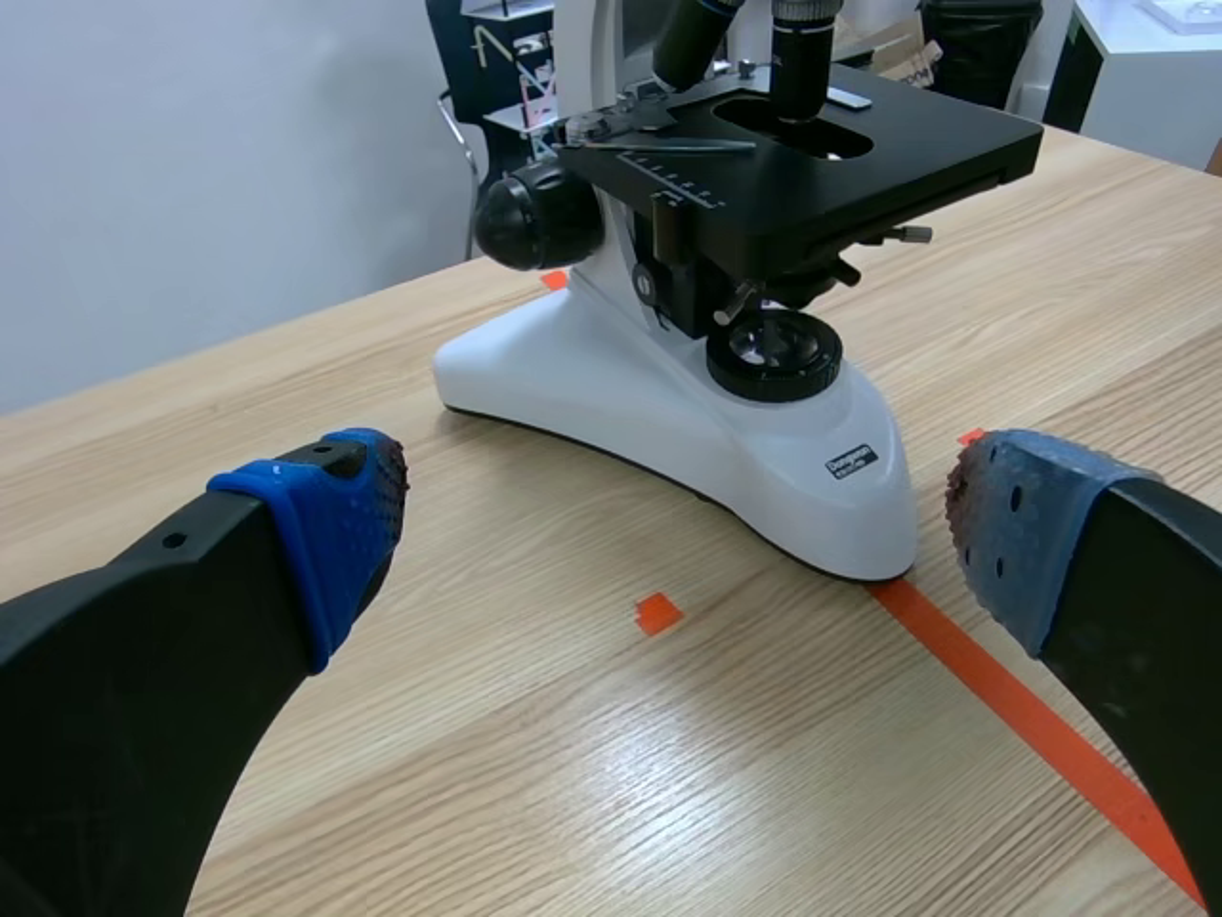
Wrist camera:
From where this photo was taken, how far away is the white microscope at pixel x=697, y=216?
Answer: Roughly 253 millimetres.
